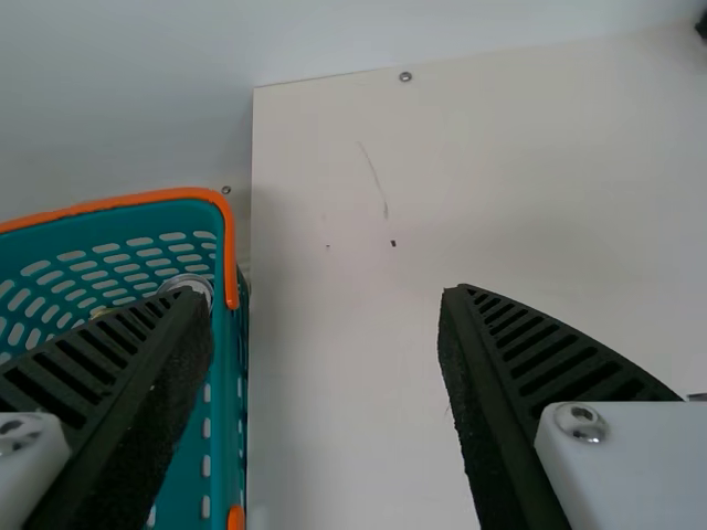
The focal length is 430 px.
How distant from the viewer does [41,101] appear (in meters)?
0.47

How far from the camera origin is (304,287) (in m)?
0.37

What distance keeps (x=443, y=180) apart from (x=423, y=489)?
258 mm

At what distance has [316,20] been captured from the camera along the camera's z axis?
42.1 centimetres

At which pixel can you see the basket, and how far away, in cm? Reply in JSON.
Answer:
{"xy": [229, 387], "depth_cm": 28.3}

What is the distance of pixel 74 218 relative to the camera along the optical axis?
379mm

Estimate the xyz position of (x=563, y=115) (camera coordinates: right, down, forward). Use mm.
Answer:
(208, -142, 423)

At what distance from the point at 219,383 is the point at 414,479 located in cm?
14.8

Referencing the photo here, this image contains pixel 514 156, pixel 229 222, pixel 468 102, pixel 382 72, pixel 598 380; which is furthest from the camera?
pixel 382 72

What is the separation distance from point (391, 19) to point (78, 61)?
1.047 feet

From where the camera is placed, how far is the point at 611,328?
1.069 feet

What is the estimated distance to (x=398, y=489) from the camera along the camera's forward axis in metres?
0.29

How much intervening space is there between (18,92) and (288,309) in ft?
1.27

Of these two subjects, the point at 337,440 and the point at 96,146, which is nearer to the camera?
the point at 337,440

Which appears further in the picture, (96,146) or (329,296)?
(96,146)

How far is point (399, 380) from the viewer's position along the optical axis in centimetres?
32.5

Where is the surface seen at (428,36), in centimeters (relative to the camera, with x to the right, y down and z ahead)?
(7.8, -23.2, 44.9)

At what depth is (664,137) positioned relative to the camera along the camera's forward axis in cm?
40.0
